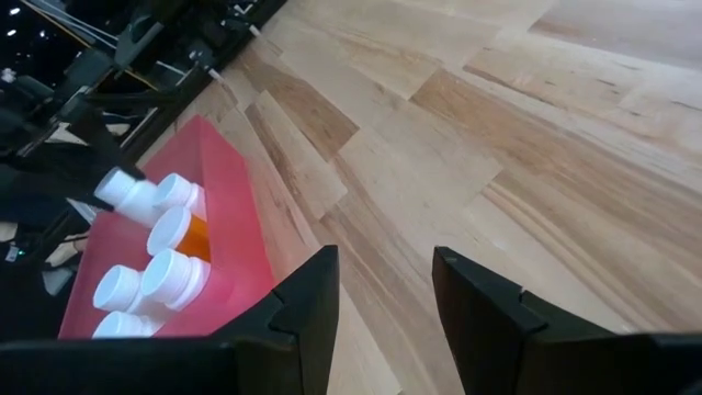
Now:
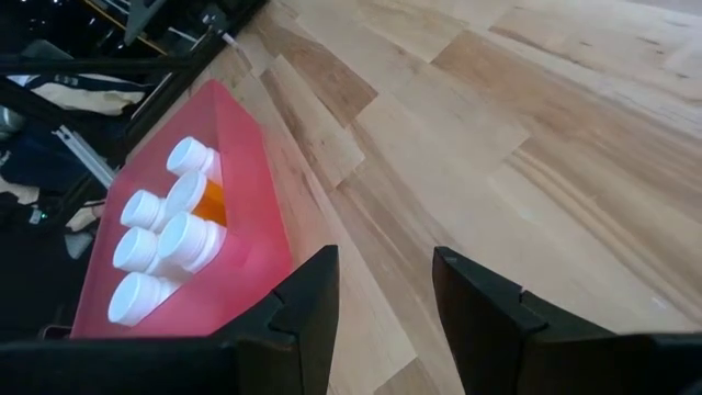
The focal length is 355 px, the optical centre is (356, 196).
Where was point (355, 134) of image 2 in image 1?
[338, 168]
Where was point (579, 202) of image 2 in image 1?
[550, 233]
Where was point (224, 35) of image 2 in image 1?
[210, 71]
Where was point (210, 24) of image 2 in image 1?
[196, 60]
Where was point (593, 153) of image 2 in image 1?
[561, 185]
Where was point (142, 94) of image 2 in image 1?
[127, 126]
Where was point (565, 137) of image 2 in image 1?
[535, 170]
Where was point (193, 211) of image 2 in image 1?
[177, 247]
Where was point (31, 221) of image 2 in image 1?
[7, 258]
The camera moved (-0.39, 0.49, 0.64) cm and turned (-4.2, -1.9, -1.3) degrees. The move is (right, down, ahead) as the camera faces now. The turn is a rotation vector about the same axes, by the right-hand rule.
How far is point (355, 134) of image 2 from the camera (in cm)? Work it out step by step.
In image 1: (338, 168)
Lens distortion: small
With the camera's turn undone = (338, 168) rotated by (4.2, 1.9, 1.3) degrees = (351, 141)
Parallax in y = 141 - 134 = 7 px, too small to triangulate
Estimated depth ≈ 30.5 cm
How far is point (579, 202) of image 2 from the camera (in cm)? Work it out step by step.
In image 1: (550, 233)
Lens distortion: small
With the camera's turn undone = (550, 233) rotated by (4.2, 1.9, 1.3) degrees = (564, 212)
Parallax in x = 564 - 579 = -15 px
Pixels from centre = 564 - 356 = 208 px
Depth = (focal length × move right - pixels from centre × move ahead) / parallax = (355 × (-0.39) - 208 × 0.64) / (-15) = (-138.45 - 133.12) / (-15) = -271.57 / (-15) = 18.1 cm
